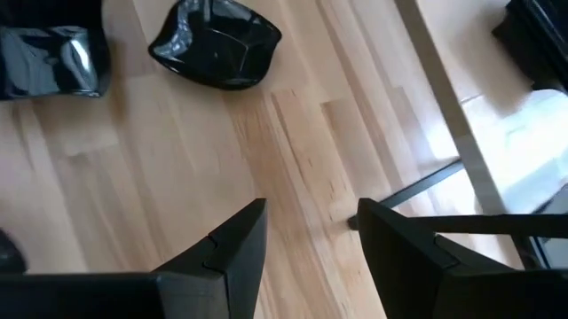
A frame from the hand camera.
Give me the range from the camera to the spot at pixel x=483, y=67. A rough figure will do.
6 inches.

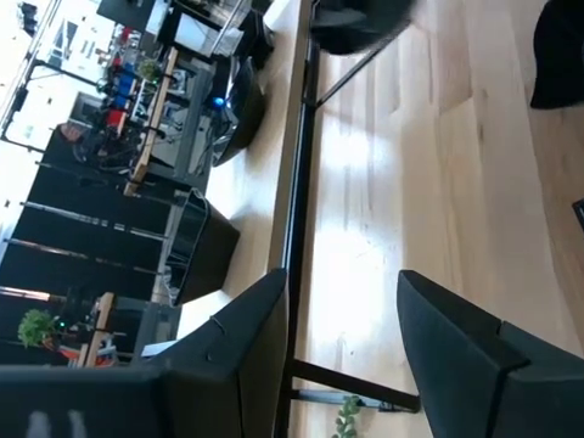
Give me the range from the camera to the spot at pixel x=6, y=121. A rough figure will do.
139 inches.

